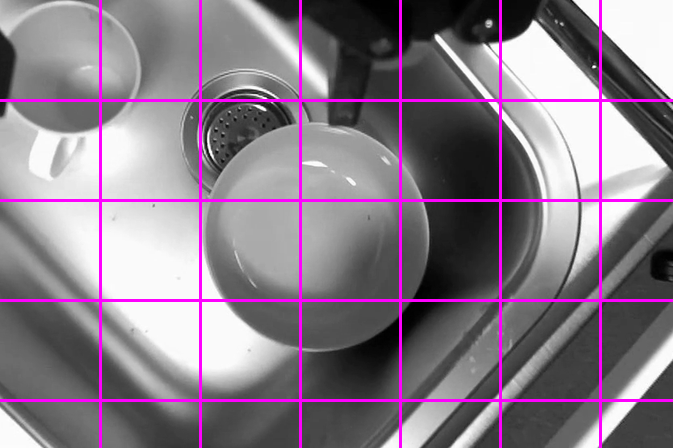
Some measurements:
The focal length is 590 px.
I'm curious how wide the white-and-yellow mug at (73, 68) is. 95 mm
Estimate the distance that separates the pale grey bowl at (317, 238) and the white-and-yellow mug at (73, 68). 255 mm
